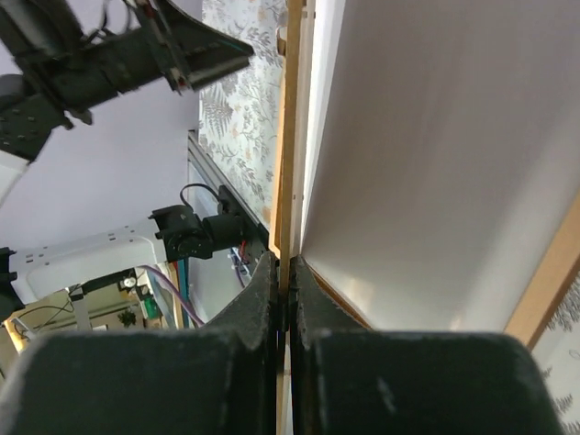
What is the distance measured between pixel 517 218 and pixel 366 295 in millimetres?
188

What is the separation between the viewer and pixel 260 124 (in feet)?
1.746

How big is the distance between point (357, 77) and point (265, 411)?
13.17 inches

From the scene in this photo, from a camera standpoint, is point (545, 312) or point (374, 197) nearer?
point (545, 312)

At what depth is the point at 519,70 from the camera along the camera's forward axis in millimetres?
225

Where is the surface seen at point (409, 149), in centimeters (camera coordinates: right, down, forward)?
(10.3, -5.9, 30.8)

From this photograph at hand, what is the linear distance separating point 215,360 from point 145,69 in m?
0.406

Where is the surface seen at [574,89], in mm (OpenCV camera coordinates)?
(161, -73, 203)

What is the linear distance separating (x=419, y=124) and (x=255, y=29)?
311 millimetres

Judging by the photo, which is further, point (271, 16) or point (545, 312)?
point (271, 16)

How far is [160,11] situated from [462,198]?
1.069ft

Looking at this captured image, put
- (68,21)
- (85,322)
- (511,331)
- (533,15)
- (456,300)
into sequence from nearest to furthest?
(533,15) → (511,331) → (456,300) → (68,21) → (85,322)

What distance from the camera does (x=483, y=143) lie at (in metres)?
0.253

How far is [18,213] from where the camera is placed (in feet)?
2.418

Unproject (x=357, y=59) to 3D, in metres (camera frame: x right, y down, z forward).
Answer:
(0.064, -0.150, 0.340)

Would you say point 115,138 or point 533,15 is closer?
point 533,15

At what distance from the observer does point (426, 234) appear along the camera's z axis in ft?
1.021

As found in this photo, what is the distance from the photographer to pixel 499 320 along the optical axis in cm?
26.7

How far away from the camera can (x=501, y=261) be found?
257 mm

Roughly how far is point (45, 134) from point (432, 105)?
373mm

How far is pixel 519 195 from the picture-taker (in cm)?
23.9

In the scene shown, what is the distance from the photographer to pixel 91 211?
0.820 meters

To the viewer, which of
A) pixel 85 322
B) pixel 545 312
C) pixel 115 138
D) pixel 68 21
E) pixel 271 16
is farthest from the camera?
pixel 85 322
